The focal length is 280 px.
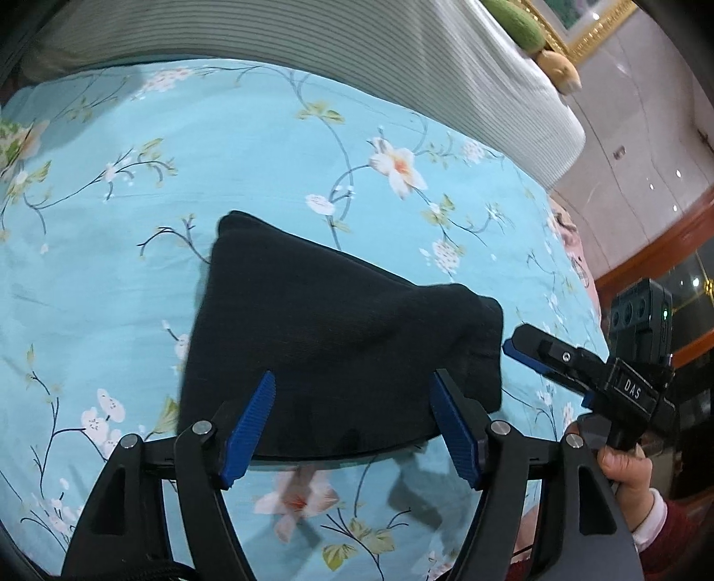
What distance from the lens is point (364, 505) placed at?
0.185m

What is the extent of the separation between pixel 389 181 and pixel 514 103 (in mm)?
448

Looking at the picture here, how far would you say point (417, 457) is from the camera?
226mm

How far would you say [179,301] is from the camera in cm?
18.8

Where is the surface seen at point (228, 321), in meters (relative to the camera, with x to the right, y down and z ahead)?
(-0.074, 0.012, 0.154)

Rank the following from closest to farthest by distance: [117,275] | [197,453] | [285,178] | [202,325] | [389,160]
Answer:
[197,453] < [202,325] < [117,275] < [285,178] < [389,160]

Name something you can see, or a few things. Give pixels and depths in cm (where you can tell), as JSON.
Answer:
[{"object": "wooden cabinet", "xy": [669, 250]}, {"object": "grey striped bolster", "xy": [357, 58]}, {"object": "black pants", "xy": [330, 331], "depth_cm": 17.1}, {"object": "blue floral bedsheet", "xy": [134, 224], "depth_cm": 18.4}]

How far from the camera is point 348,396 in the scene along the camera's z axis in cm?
17.1

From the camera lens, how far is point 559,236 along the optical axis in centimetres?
64.7

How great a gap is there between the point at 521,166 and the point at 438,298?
0.712 meters

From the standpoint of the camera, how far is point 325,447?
0.159m

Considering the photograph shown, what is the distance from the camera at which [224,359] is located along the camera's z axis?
0.482ft

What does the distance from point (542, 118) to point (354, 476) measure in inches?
34.14

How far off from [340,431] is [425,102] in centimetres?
55.4

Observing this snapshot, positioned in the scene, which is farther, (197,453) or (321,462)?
(321,462)

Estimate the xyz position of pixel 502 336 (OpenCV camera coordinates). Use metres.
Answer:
(0.132, 0.031, 0.216)

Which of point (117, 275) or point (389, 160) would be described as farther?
point (389, 160)

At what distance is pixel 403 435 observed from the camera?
0.585ft
